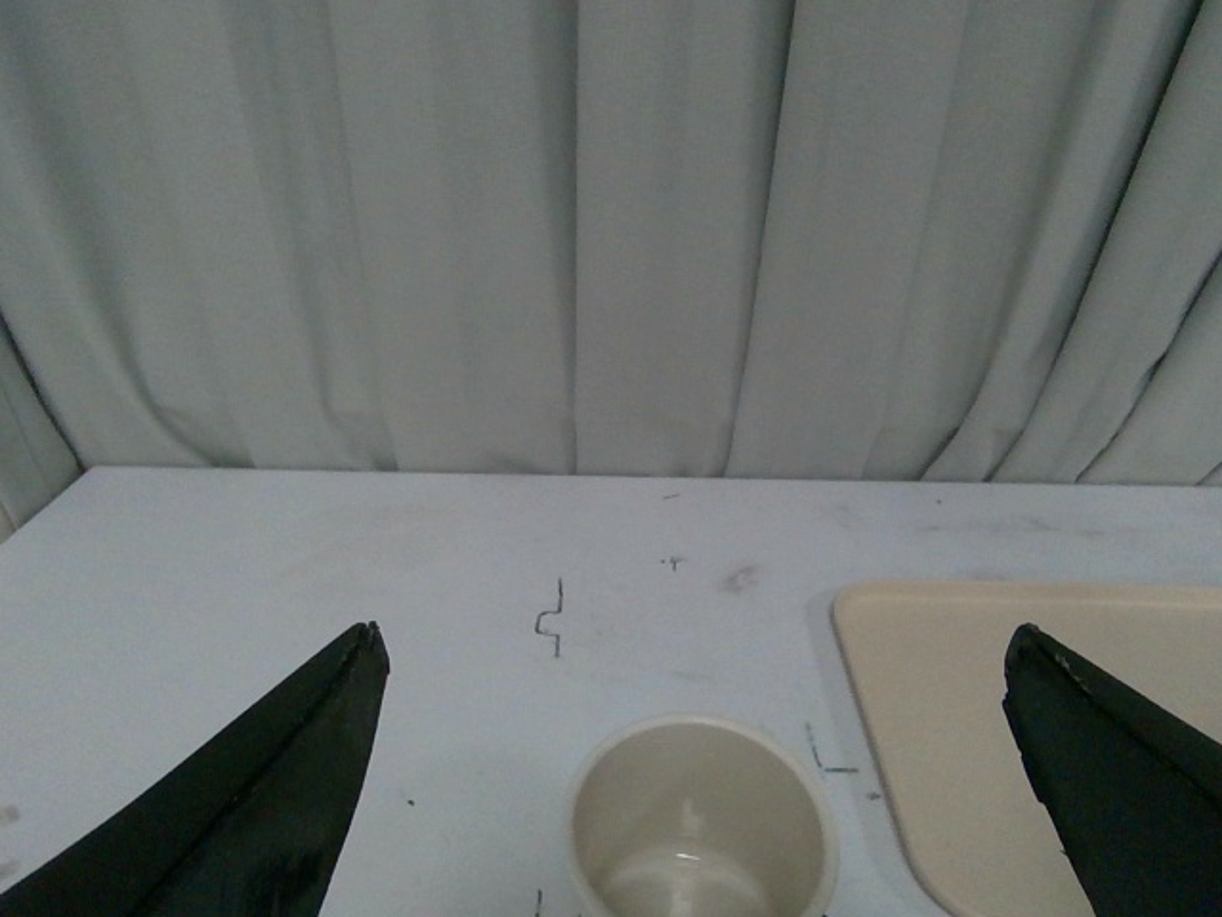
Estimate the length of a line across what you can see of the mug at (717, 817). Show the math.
True size ≈ 9.0 cm
Edge pixels: (571, 817), (825, 817)
Size in pixels = 825 - 571 = 254 px
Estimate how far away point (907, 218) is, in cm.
46.5
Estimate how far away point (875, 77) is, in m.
0.419
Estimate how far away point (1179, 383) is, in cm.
53.3
